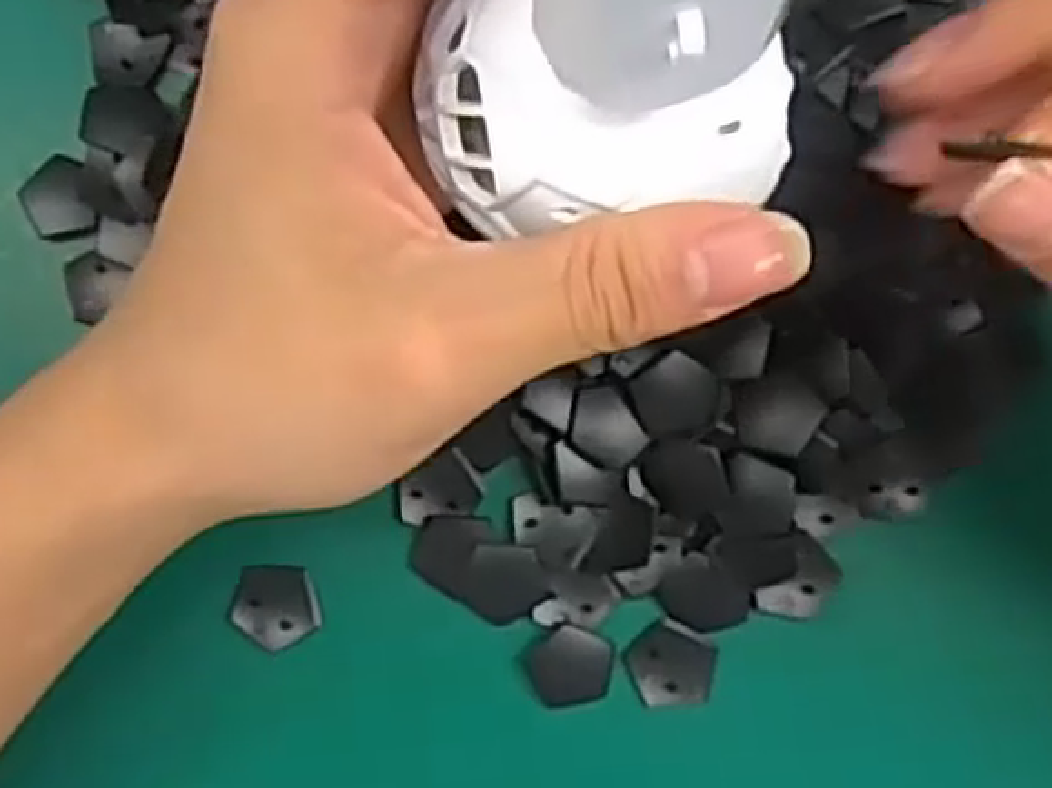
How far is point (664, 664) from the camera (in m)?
0.285
